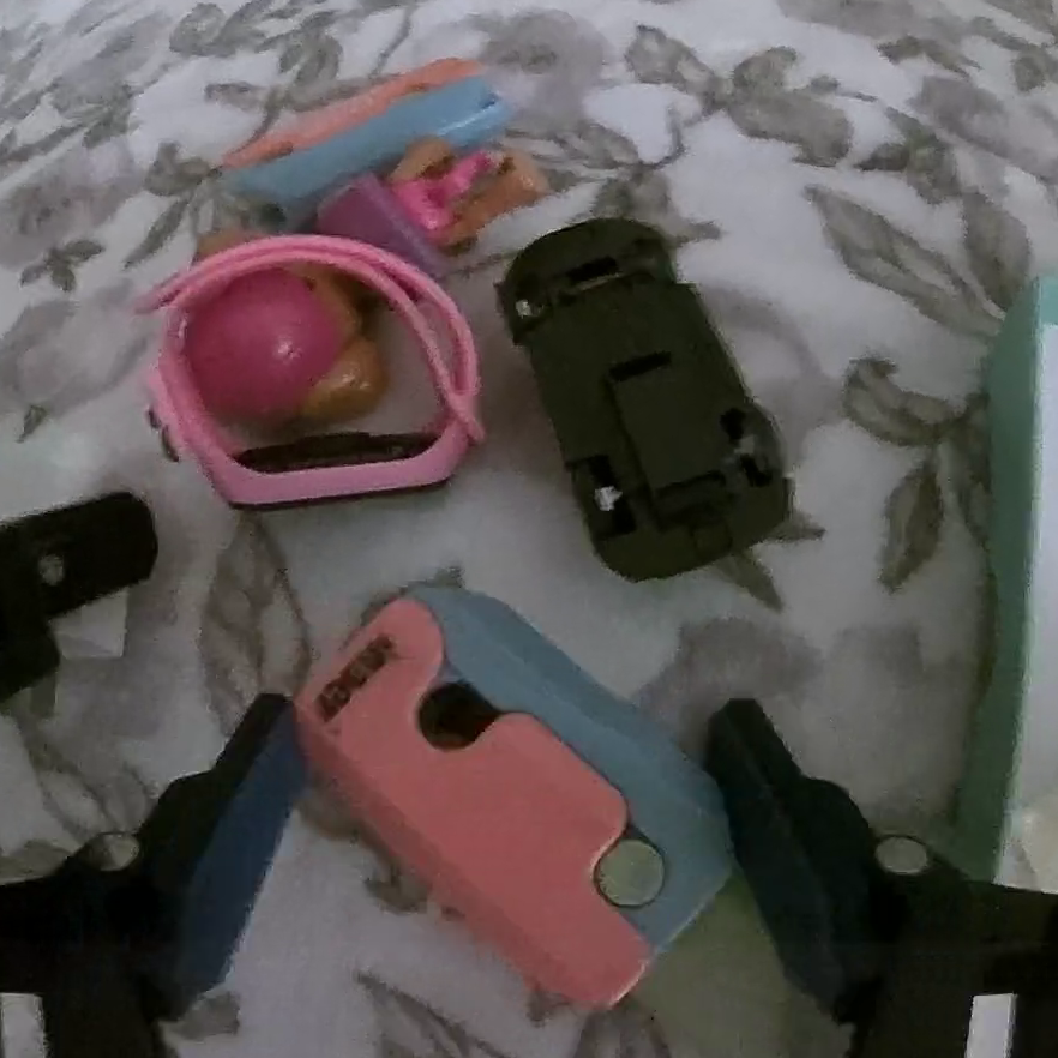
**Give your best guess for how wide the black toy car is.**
3.4cm

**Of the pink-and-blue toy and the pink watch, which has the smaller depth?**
the pink-and-blue toy

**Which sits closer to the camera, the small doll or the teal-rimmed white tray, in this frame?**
the teal-rimmed white tray

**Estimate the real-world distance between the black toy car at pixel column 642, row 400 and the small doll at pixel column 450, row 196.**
5.9cm

